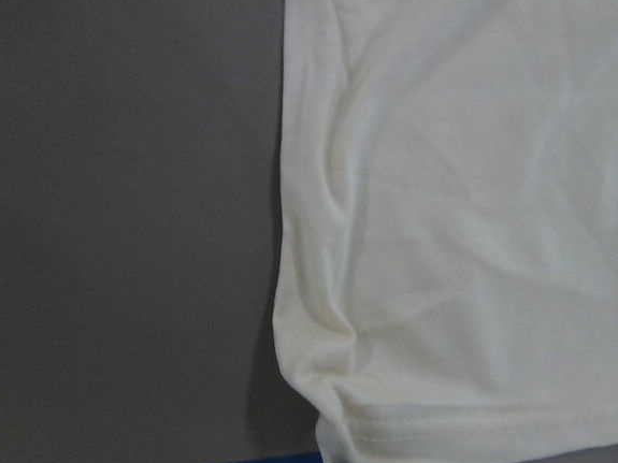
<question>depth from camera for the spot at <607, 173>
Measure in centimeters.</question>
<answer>19.0cm</answer>
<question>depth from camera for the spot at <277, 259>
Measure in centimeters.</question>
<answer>16.8cm</answer>
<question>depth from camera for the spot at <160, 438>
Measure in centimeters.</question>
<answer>16.5cm</answer>
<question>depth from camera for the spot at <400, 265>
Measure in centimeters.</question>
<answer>17.7cm</answer>
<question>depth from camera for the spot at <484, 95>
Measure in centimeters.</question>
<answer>17.8cm</answer>
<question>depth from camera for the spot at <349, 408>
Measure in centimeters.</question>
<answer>17.3cm</answer>
